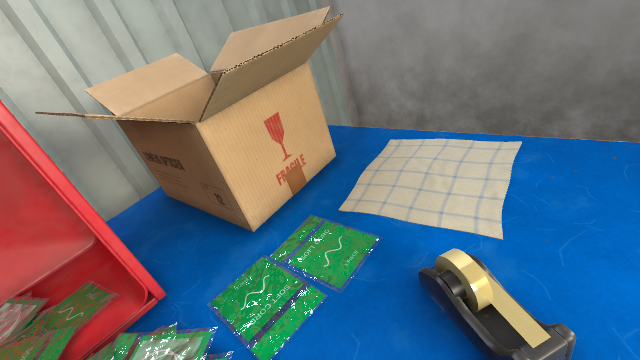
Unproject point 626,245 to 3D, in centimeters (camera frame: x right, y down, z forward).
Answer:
(36.0, 7.7, 36.8)

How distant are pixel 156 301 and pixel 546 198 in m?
0.625

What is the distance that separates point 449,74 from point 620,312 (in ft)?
4.890

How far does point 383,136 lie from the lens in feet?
2.514

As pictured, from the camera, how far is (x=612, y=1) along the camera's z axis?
1.103 meters

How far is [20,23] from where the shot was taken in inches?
33.81

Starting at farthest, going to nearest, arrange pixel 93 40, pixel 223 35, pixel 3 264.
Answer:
pixel 223 35 > pixel 93 40 > pixel 3 264

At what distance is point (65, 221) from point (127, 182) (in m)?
0.517

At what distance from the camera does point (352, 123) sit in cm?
209.5

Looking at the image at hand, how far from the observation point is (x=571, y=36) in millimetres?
1223

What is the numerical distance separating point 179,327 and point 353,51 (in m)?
1.761

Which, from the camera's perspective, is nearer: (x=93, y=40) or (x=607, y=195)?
(x=607, y=195)

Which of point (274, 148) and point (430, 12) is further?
point (430, 12)

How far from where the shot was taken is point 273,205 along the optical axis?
0.623m

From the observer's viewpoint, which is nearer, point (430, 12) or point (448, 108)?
point (430, 12)

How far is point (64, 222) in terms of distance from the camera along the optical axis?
0.652 metres

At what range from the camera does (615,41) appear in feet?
3.792

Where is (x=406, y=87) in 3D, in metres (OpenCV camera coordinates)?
(0.493, -0.527, 1.787)

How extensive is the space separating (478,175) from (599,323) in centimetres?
27.8

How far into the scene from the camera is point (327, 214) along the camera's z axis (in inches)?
22.73

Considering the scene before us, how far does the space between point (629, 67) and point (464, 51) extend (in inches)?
23.58

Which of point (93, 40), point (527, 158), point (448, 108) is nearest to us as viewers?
point (527, 158)

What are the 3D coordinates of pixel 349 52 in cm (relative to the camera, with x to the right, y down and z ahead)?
(17.7, -76.7, 188.6)
